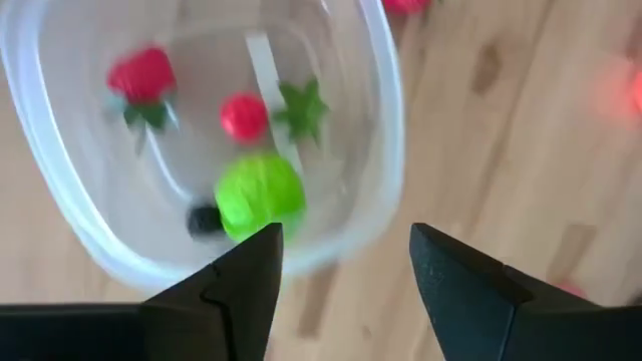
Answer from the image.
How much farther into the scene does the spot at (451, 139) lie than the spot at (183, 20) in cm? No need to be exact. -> About 5 centimetres.
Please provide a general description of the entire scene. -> A translucent plastic container rests on a light wooden surface and holds several small items, including a strawberry-like object, a round red object, a green star-shaped piece, a bright green rounded object and a small black object. A few other red objects lie outside the container, towards the top and right of the view. Two dark gripper fingers extend into the lower part of the image, which is somewhat blurred.
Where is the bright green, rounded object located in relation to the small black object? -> The bright green object is right next to the small black object, and both are inside the clear container.
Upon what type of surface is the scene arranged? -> A light wooden surface.
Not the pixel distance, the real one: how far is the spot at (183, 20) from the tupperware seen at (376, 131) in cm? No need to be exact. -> About 13 centimetres.
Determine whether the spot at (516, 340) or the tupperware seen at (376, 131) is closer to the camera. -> The spot at (516, 340).
